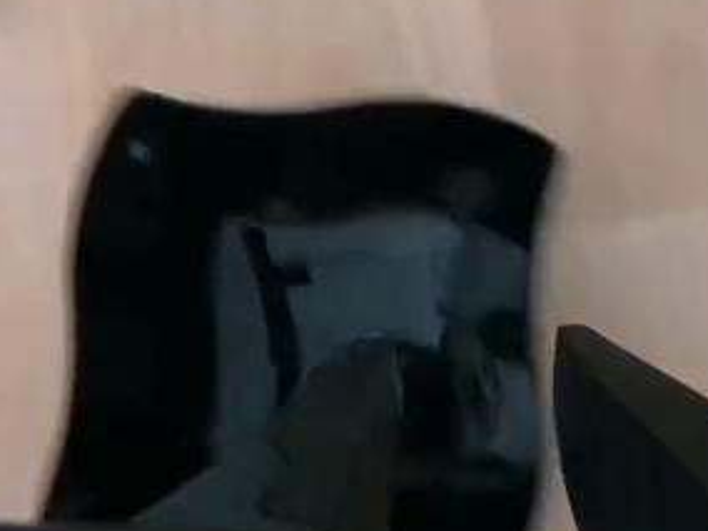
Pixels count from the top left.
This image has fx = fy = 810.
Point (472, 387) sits 16.2 centimeters from the camera.
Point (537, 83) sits 16.9 centimeters from the camera.
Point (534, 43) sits 17.0 centimeters from the camera.
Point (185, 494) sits 6.5 centimeters from the camera.
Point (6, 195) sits 19.2 centimeters from the camera.
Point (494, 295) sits 16.3 centimeters from the camera.
